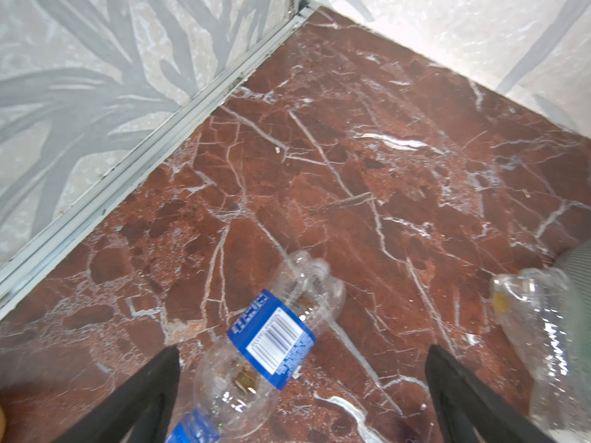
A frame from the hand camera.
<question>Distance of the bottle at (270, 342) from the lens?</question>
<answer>17.2 centimetres</answer>
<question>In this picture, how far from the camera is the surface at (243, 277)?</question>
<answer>24.5 centimetres</answer>
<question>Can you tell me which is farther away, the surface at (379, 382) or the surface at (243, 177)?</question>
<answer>The surface at (243, 177)</answer>
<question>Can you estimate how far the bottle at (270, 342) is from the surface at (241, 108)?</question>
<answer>27.0 centimetres</answer>
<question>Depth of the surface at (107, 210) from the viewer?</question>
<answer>26.1 centimetres</answer>
